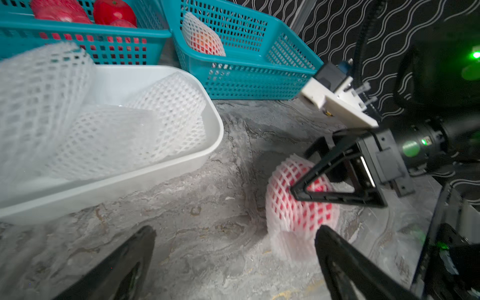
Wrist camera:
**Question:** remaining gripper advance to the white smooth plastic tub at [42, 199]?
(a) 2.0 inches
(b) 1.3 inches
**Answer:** (b)

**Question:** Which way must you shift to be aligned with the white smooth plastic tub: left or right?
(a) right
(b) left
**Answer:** (b)

